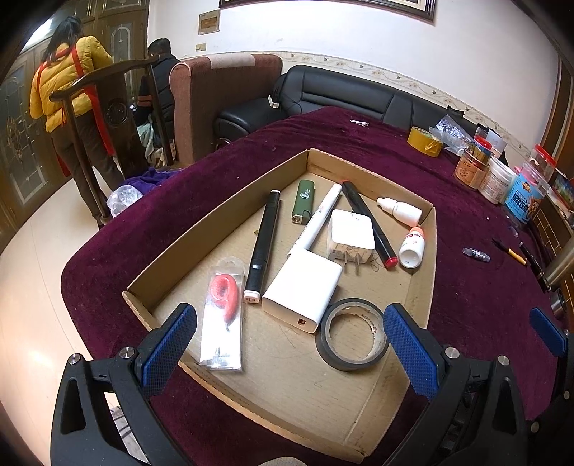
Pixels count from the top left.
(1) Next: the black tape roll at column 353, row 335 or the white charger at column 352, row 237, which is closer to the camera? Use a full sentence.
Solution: Comparing how far the black tape roll at column 353, row 335 and the white charger at column 352, row 237 are from the camera, the nearer is the black tape roll.
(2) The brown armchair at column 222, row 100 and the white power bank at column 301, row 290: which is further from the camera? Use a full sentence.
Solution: Of the brown armchair at column 222, row 100 and the white power bank at column 301, row 290, the camera is farther from the brown armchair.
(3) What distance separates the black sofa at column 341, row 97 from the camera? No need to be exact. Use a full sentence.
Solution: The black sofa at column 341, row 97 is at a depth of 49 inches.
